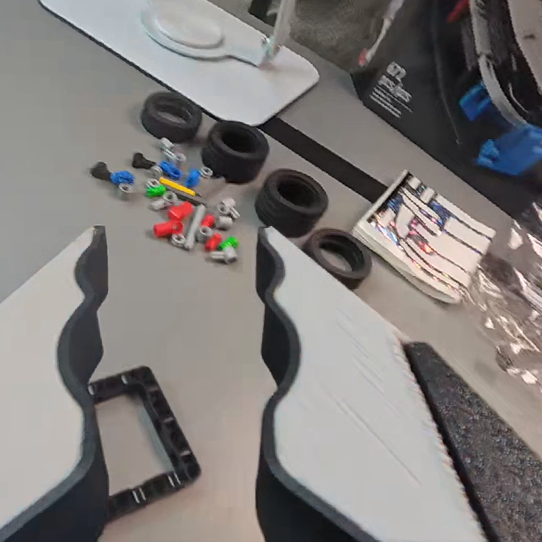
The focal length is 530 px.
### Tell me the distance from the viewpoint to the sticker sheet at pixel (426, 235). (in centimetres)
Approximately 39.5 centimetres

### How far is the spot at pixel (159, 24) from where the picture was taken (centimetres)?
Approximately 44.6 centimetres

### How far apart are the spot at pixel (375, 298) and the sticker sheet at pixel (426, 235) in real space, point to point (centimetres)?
Approximately 7.9 centimetres

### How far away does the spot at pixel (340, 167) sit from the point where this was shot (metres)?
Approximately 0.430 metres

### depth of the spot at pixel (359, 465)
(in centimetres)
Approximately 7.5 centimetres

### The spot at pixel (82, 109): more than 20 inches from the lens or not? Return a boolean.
False

